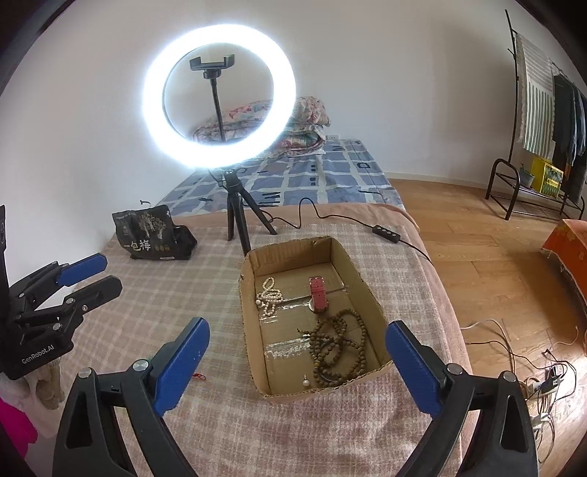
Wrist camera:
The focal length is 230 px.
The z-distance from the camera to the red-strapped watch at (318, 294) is 12.6 inches.
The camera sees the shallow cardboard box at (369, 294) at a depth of 11.9 inches.
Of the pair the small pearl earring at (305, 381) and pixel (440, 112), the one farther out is pixel (440, 112).
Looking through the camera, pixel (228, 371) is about 11.4 inches away.
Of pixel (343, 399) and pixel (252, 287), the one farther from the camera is pixel (252, 287).
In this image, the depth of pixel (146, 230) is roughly 18.6 inches.
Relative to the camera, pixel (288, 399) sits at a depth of 8.6 inches.
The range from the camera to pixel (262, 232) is 22.1 inches.
